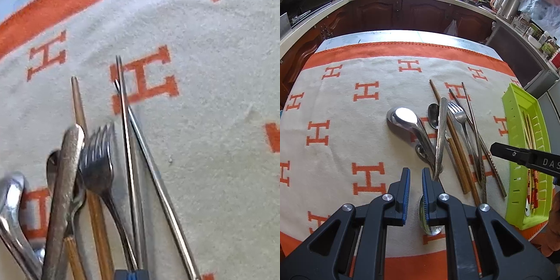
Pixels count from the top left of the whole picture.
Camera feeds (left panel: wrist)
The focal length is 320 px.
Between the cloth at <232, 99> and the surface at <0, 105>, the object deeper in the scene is the surface at <0, 105>.
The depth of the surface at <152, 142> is 7 in.
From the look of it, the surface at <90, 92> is 9 in from the camera.
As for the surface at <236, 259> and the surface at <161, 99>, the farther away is the surface at <161, 99>.
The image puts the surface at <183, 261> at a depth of 6 in.
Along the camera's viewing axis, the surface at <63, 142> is 8 in out.
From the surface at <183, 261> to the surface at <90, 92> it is 5 in.
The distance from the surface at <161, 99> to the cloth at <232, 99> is 2 in.
